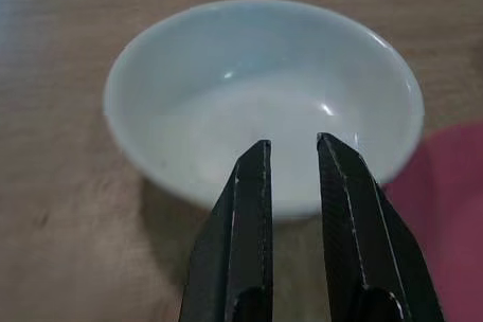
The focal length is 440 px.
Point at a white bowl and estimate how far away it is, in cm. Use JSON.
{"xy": [226, 76], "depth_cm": 25.8}
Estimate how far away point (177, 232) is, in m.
0.20
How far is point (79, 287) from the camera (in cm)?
18.2
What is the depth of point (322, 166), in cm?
10.2
